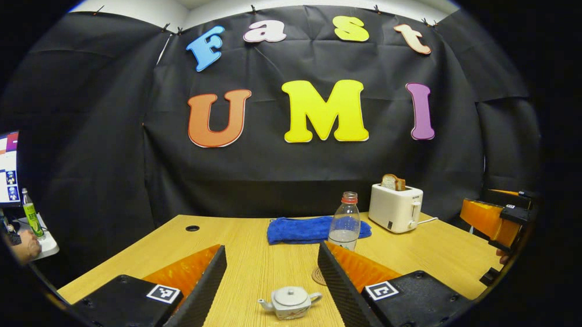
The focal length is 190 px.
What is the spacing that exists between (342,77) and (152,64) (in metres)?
0.99

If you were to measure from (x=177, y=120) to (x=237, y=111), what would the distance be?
0.983 feet

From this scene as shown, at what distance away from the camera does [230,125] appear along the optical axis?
732 millimetres

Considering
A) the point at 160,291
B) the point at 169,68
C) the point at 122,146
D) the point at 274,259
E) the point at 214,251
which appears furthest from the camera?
the point at 169,68

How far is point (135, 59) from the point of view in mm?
552

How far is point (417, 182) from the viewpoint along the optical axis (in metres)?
0.69

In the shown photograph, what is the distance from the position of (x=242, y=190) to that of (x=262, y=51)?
0.73 meters

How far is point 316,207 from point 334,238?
0.41 m

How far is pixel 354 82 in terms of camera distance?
27.24 inches

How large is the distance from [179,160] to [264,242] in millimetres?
542

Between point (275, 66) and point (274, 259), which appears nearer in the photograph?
point (274, 259)

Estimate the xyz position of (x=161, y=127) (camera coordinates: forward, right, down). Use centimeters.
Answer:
(71.2, -60.7, -20.4)

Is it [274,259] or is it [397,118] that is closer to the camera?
[274,259]

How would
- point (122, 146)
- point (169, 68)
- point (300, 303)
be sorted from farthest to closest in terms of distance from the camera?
1. point (169, 68)
2. point (122, 146)
3. point (300, 303)

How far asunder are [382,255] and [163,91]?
45.72 inches

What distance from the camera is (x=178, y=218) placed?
65.5cm

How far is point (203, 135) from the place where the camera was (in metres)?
0.73

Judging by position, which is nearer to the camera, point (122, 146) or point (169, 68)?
point (122, 146)

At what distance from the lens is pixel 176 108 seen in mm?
732

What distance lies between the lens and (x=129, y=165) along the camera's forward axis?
606 millimetres

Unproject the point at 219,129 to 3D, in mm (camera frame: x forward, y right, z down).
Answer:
(731, -297, -165)

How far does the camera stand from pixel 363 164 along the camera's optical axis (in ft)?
2.26

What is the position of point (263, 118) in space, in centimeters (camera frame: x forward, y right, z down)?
(73.0, -10.9, -21.0)
